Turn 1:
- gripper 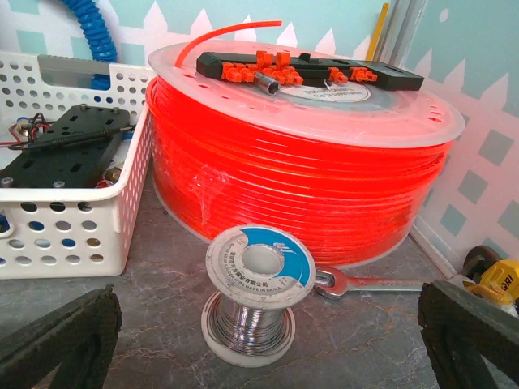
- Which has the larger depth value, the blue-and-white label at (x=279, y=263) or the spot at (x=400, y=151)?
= spot at (x=400, y=151)
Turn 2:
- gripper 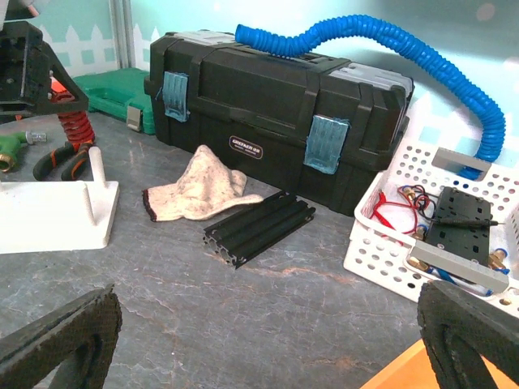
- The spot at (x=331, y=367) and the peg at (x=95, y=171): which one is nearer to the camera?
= spot at (x=331, y=367)
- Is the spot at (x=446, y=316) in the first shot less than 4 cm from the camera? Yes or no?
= no
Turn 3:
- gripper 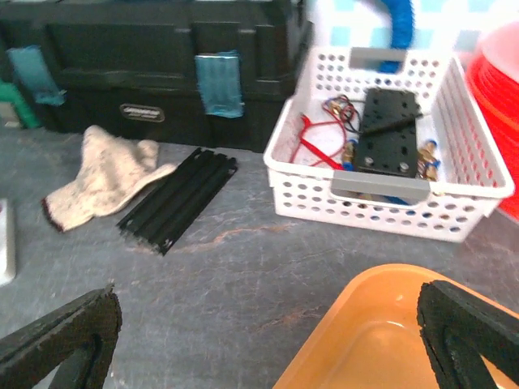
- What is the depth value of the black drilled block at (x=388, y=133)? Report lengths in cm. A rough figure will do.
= 39
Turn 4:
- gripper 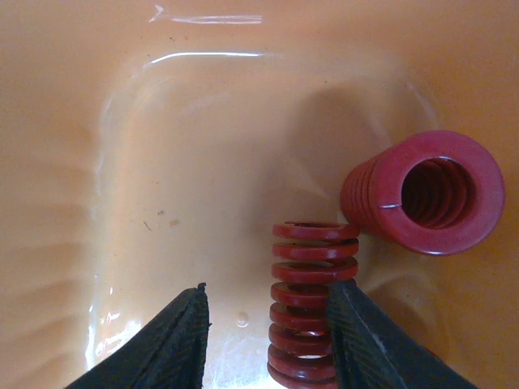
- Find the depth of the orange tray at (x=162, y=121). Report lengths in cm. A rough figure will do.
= 13
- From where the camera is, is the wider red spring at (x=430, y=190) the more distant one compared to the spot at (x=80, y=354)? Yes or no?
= no
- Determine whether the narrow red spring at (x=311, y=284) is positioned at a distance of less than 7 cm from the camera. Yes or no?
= no
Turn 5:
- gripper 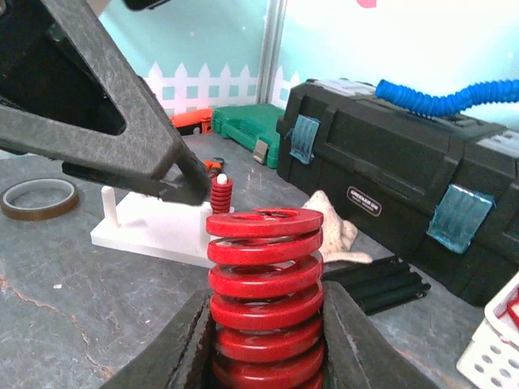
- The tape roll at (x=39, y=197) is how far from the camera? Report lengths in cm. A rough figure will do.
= 45
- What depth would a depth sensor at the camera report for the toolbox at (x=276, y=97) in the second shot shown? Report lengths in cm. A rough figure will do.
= 42
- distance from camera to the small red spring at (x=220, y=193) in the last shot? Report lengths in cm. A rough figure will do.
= 43
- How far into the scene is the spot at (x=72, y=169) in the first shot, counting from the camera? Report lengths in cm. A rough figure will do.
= 28
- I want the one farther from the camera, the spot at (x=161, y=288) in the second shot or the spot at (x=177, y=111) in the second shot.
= spot at (x=177, y=111) in the second shot
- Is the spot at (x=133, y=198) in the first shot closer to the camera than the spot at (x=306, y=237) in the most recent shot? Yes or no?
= no
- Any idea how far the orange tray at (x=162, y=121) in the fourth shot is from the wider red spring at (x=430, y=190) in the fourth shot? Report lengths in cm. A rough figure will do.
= 10
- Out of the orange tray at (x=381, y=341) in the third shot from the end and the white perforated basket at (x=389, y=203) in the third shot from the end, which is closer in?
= orange tray
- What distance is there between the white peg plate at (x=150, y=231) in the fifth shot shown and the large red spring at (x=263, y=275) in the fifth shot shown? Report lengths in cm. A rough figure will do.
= 35
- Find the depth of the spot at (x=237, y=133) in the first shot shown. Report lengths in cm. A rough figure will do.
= 21
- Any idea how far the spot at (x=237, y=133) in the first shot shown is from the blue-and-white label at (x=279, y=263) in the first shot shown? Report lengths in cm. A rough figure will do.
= 9
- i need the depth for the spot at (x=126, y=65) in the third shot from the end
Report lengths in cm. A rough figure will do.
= 37
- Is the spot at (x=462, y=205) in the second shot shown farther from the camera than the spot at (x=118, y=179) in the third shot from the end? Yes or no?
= yes
